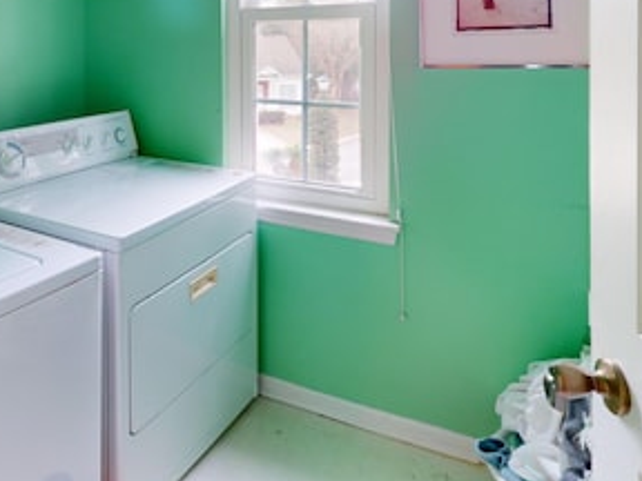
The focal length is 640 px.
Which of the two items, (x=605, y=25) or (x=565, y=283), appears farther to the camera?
(x=565, y=283)

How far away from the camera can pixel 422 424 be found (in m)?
2.30

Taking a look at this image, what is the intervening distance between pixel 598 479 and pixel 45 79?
2.15 metres

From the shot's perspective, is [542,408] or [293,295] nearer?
[542,408]

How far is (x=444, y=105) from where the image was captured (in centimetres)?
207

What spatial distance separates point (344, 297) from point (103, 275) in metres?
1.02

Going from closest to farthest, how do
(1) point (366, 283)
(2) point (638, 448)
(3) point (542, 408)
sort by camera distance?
1. (2) point (638, 448)
2. (3) point (542, 408)
3. (1) point (366, 283)

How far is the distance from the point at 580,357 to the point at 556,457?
0.38m

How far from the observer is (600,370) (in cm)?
85

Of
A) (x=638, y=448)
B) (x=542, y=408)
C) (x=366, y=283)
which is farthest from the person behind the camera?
(x=366, y=283)

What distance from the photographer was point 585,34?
185 centimetres

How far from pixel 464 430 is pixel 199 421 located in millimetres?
844

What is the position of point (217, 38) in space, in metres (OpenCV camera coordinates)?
(-0.38, -0.74, 2.26)

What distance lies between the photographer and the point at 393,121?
214 centimetres

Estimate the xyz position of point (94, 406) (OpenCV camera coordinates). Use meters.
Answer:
(-0.54, 0.40, 1.49)

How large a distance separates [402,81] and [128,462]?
1.39 m

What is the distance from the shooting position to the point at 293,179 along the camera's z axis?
7.79 feet

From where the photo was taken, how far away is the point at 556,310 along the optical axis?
2.07 metres

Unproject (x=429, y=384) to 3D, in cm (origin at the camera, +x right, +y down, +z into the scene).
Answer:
(33, 46, 227)

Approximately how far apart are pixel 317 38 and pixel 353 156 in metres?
0.43

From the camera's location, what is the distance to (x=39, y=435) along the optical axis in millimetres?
1300

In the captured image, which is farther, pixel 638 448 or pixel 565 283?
pixel 565 283

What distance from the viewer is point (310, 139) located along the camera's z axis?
7.62ft
